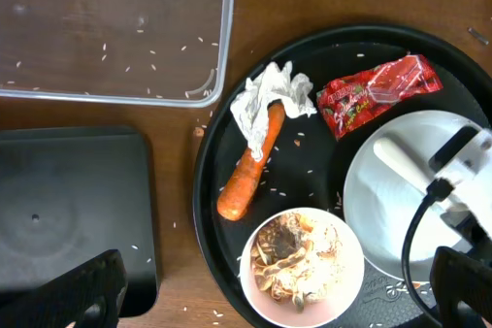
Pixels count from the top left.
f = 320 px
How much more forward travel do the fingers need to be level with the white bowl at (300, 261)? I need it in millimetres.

About 171mm.

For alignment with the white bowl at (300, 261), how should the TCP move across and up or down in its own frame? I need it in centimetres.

1.9cm to the right, then 16.8cm down.

